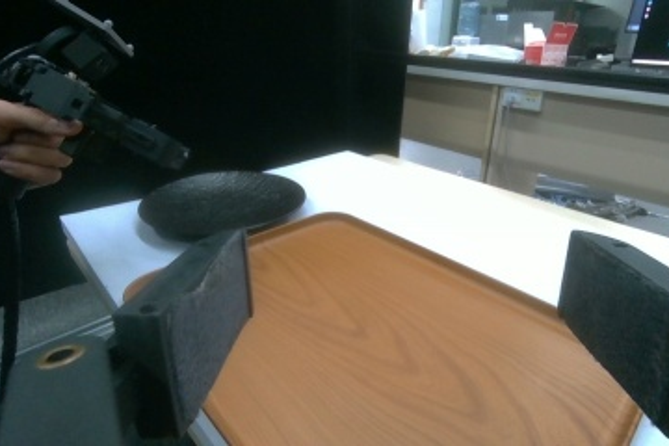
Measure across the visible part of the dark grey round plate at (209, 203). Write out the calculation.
Physical size ≈ 20.2 cm
Edge pixels: (141, 216), (302, 189)
Size in the image = √((302 − 141)² + (216 − 189)²) = 163 px
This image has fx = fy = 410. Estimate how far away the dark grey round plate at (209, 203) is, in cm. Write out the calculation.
Depth = focal length × physical size ÷ size in the image = 410 × 20.2 ÷ 163 = 50.8 cm
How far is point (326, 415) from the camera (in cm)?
25.8
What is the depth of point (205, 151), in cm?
87.8
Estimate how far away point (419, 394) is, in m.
0.273
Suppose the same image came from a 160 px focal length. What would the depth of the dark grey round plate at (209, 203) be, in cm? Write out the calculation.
Depth = focal length × physical size ÷ size in the image = 160 × 20.2 ÷ 163 = 19.8 cm
